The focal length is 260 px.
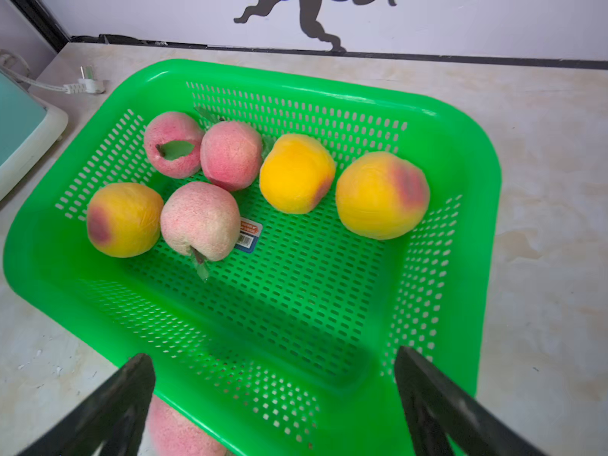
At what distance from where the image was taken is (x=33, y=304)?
17.6 cm

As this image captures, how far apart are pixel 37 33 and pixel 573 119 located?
0.92 meters

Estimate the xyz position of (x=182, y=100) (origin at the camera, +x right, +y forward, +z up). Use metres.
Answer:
(-0.150, 0.292, 0.146)

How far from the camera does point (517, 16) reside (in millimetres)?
353

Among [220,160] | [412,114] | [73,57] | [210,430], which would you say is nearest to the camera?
[210,430]

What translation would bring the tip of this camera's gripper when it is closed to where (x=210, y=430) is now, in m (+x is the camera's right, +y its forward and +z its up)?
(-0.043, 0.050, -0.062)

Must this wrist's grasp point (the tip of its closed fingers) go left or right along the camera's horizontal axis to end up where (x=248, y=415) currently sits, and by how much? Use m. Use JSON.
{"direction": "left", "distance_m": 0.023}

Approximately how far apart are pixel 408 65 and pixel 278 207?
0.29m

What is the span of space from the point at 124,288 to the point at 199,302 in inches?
3.17

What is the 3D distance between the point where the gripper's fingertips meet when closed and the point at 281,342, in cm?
16.4

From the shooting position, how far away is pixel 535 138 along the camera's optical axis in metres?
0.32

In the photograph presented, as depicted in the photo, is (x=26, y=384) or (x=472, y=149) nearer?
(x=472, y=149)

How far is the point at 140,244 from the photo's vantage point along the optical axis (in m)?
0.25

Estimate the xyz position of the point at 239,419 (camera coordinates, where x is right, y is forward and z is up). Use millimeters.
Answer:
(-39, 152, -107)

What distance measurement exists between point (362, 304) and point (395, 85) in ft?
0.94

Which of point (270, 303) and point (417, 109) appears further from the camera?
point (270, 303)

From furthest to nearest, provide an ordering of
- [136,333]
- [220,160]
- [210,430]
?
[220,160] → [136,333] → [210,430]

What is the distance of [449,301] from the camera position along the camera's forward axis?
0.569 ft

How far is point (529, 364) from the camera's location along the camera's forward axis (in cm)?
23.7

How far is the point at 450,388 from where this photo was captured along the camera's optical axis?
7.8cm

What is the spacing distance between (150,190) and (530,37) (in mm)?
513

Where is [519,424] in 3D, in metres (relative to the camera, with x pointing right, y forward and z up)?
(0.163, 0.223, -0.140)

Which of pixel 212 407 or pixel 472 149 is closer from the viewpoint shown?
pixel 212 407

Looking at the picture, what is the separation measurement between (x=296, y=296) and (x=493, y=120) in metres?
0.30

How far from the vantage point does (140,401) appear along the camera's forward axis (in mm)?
83

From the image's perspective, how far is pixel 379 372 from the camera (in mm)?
224

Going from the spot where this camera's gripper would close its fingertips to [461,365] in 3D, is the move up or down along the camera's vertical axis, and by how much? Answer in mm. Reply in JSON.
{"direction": "down", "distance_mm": 24}
